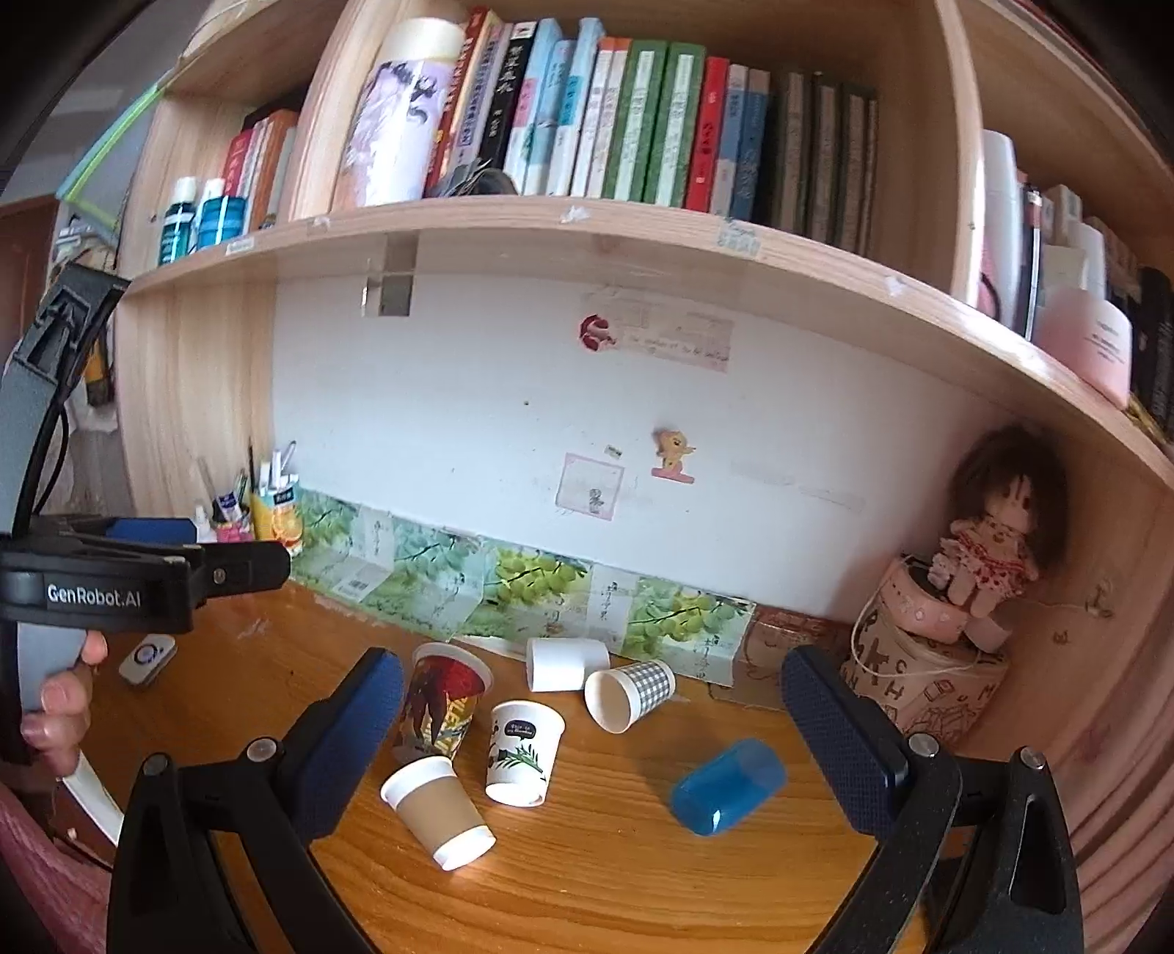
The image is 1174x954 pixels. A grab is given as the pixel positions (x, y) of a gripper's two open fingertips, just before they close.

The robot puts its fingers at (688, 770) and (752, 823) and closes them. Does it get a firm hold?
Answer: Yes

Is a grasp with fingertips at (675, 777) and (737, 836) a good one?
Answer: Yes

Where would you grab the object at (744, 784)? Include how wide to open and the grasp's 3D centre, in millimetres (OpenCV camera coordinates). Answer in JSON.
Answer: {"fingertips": [[699, 762], [757, 820]], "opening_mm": 89, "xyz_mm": [130, 263, 367]}

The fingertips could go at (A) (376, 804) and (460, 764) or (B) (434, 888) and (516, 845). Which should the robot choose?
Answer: A

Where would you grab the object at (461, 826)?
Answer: [[399, 835], [481, 798]]

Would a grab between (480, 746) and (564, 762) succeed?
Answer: Yes

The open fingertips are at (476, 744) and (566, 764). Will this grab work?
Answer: Yes

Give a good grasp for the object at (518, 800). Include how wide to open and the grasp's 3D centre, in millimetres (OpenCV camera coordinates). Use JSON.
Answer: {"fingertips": [[478, 749], [567, 762]], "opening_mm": 83, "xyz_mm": [-65, 217, 370]}

